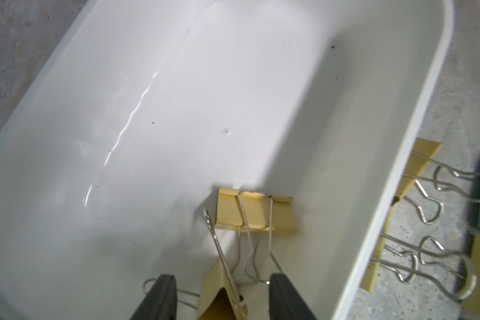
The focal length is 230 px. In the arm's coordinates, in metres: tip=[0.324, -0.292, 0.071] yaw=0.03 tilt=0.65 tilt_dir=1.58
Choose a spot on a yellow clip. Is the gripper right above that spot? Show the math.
Yellow clip: pixel (229, 220)
Where the gripper would land: (221, 256)
Error right in the picture ≈ 0.005 m
Error up in the picture ≈ 0.022 m
Picture right, in the arm's axes = (cos(yaw), sin(yaw)) = (cos(0.03), sin(0.03)) = (1.000, 0.030)
Picture up, in the arm's axes = (-sin(yaw), cos(yaw)) = (-0.030, 1.000)
Move = error right · picture right + error up · picture up = 0.005 · (1.000, 0.030) + 0.022 · (-0.030, 1.000) = (0.004, 0.022) m
Goal = tip + move = (0.324, -0.292) + (0.004, 0.022) = (0.328, -0.270) m
Length of the move = √(0.004² + 0.022²) = 0.022 m
Lined up (within 0.02 m)? 0.022 ≥ 0.02, so no
